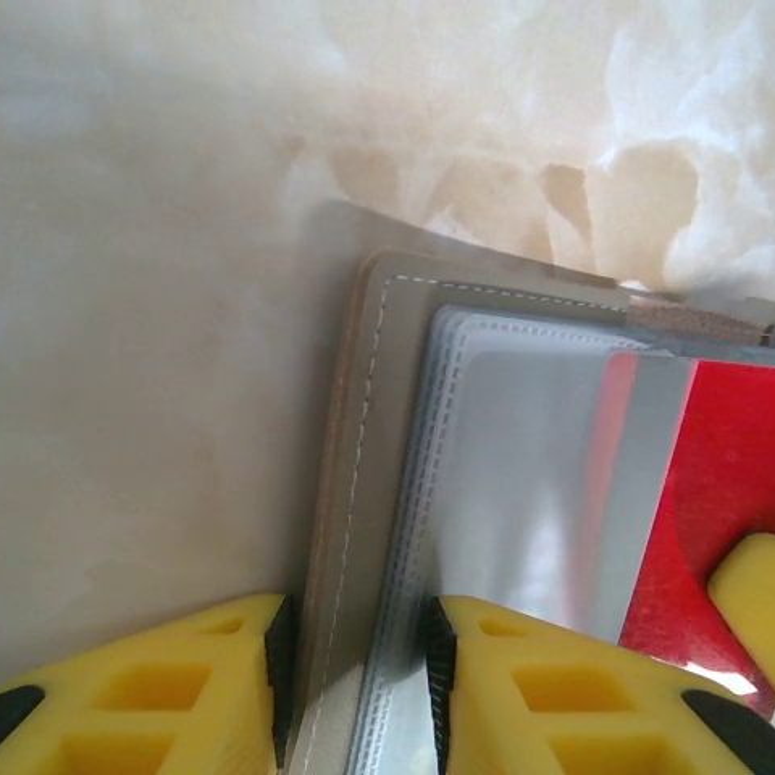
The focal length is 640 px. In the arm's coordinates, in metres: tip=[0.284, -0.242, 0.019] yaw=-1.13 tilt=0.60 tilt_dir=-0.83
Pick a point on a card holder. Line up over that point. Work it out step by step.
Card holder: at (385, 485)
Spot straight below the gripper: (362, 624)
Error right in the image ~ 0.003 m
Error up in the image ~ 0.022 m
Image right, in the arm's axes = (cos(yaw), sin(yaw)) = (cos(-1.13), sin(-1.13)) = (0.427, -0.904)
Image up, in the arm's axes = (-sin(yaw), cos(yaw)) = (0.904, 0.427)
Move = error right * image right + error up * image up = 0.003 * (0.427, -0.904) + 0.022 * (0.904, 0.427) = (0.021, 0.007) m
Goal = tip + move = (0.284, -0.242) + (0.021, 0.007) = (0.305, -0.235) m
Distance to move = sqrt(0.021**2 + 0.007**2) = 0.022 m
Lined up before moving (within 0.02 m)? 0.022 >= 0.02, so no
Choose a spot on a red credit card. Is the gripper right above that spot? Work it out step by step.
Red credit card: at (764, 477)
Spot straight below the gripper: (362, 624)
Error right in the image ~ 0.075 m
Error up in the image ~ 0.012 m
Image right, in the arm's axes = (cos(yaw), sin(yaw)) = (cos(-1.13), sin(-1.13)) = (0.427, -0.904)
Image up, in the arm's axes = (-sin(yaw), cos(yaw)) = (0.904, 0.427)
Move = error right * image right + error up * image up = 0.075 * (0.427, -0.904) + 0.012 * (0.904, 0.427) = (0.043, -0.063) m
Goal = tip + move = (0.284, -0.242) + (0.043, -0.063) = (0.327, -0.305) m
Distance to move = sqrt(0.043**2 + (-0.063)**2) = 0.076 m
Lined up (within 0.02 m)? 0.076 >= 0.02, so no
